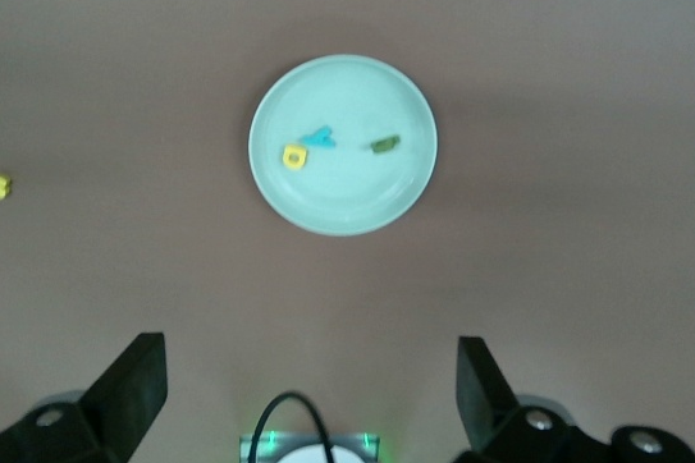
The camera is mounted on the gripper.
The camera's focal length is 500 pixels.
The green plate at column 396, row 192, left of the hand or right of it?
Right.
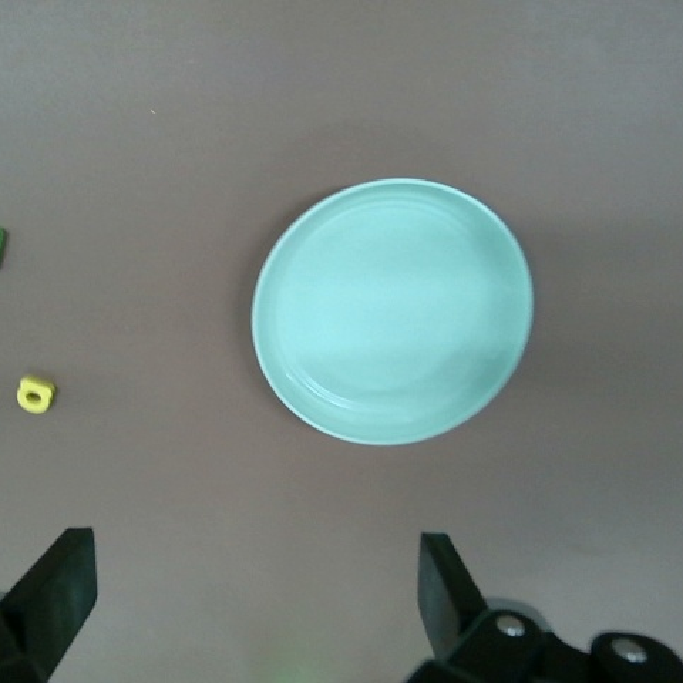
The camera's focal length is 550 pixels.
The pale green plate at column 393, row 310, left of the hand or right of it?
Right.
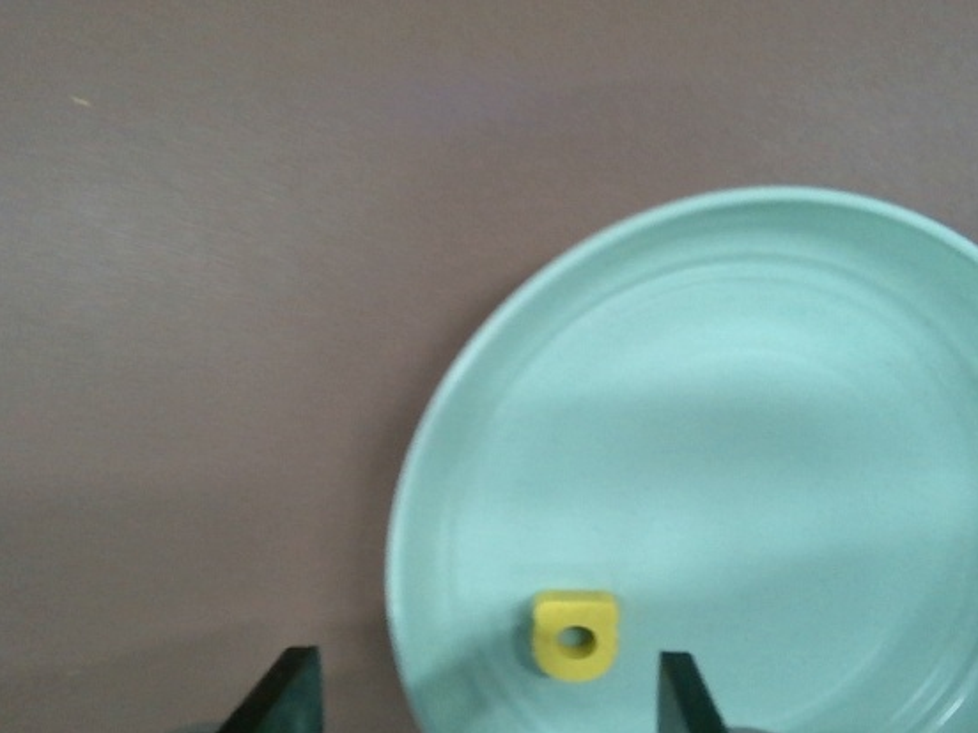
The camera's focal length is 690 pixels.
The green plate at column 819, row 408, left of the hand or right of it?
Right.
